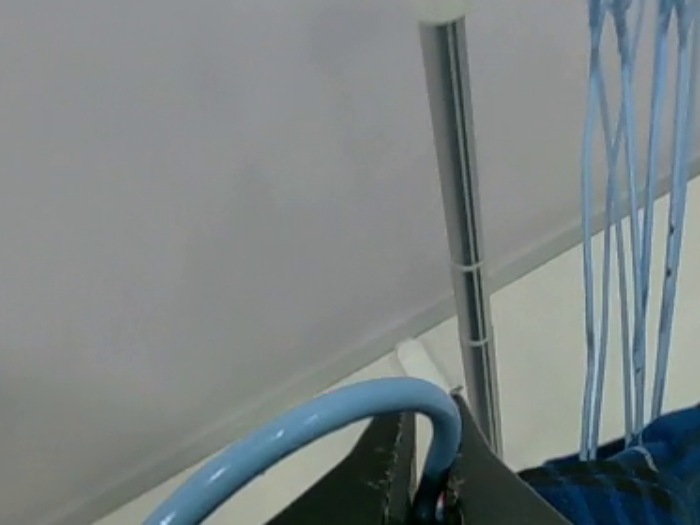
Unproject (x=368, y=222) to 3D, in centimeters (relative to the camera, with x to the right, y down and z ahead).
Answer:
(1.9, -3.8, 71.4)

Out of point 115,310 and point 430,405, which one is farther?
point 115,310

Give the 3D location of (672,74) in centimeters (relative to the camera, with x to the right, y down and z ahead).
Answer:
(34.8, -20.4, 77.5)

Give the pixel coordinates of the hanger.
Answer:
(289, 435)

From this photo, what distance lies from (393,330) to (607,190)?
29.6 cm

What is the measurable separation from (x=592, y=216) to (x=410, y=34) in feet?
1.12

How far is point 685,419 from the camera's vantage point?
21.2 cm

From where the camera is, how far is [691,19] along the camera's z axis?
718 mm

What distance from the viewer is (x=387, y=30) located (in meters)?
0.60

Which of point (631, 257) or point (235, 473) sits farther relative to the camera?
point (631, 257)

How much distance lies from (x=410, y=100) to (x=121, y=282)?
291 millimetres

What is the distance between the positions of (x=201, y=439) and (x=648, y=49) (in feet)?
2.04

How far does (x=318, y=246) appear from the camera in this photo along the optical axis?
2.314ft

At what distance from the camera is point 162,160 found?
0.58 m

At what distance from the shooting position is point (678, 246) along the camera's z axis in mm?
783

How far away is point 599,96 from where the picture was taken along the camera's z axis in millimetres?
711

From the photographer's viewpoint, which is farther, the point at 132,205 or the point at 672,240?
the point at 672,240

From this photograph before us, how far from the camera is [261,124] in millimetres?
602
